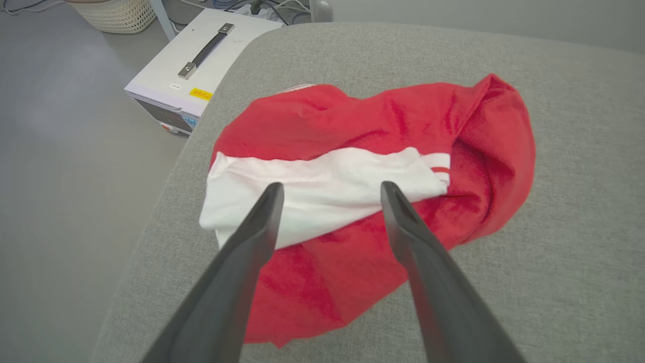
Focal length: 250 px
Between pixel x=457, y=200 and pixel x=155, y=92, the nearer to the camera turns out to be pixel x=457, y=200.
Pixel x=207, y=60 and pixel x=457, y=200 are 62.9 centimeters apart.
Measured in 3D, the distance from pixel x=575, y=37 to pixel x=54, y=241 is 125.4 centimeters.
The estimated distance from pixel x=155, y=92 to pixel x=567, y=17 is 81.9 centimeters.
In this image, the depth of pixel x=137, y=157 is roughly 70.8 centimeters.
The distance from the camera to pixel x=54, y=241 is 60.9 centimeters.
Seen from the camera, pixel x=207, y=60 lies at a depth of 57.9 centimeters.
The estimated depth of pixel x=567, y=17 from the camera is 39.9 centimeters.
